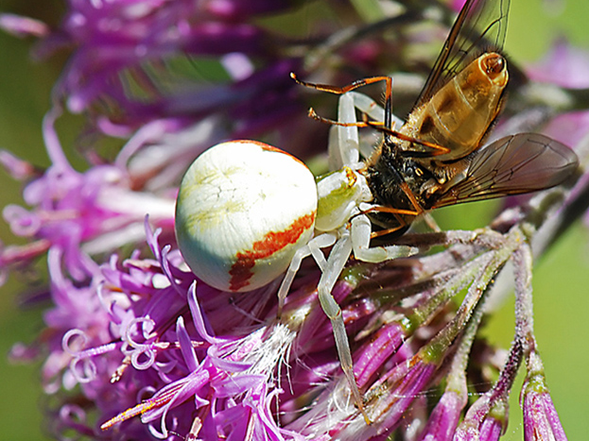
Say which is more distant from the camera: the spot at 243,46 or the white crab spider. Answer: The spot at 243,46.
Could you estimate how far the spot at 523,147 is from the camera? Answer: The depth is 61 millimetres.
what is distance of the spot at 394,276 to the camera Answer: Looks like 65 millimetres.
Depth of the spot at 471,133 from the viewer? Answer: 62 millimetres or so.
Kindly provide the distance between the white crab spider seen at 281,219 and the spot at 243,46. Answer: The distance is about 27 millimetres.
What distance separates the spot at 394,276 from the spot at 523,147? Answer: Best guess: 11 millimetres.
